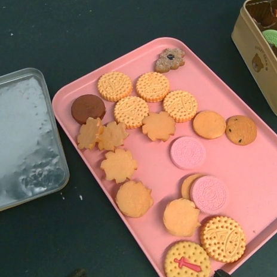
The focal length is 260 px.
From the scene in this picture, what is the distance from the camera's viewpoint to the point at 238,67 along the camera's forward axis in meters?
0.389

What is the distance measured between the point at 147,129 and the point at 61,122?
11.4cm

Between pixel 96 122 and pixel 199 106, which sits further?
pixel 199 106

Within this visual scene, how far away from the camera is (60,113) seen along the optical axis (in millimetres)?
353

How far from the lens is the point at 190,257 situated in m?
0.268

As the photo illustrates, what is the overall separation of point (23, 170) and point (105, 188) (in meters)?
0.104

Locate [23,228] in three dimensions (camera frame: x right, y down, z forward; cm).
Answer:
(-12.9, 10.1, 29.5)

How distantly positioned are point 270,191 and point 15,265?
0.299 metres

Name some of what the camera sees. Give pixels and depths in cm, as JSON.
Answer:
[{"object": "green cookie", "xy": [273, 37], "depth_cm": 35.7}]

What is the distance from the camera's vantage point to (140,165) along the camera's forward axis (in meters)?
0.320

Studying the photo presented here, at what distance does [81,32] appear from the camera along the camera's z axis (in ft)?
1.397

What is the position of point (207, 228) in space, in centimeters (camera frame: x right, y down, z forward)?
(7.5, 9.8, 27.7)

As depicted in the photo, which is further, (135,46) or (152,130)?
(135,46)

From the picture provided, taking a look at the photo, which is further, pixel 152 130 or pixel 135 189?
pixel 152 130

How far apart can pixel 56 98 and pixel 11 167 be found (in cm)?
10.6

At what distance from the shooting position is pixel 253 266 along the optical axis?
0.891ft

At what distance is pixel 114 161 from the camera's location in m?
0.310

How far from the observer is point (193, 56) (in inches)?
15.12
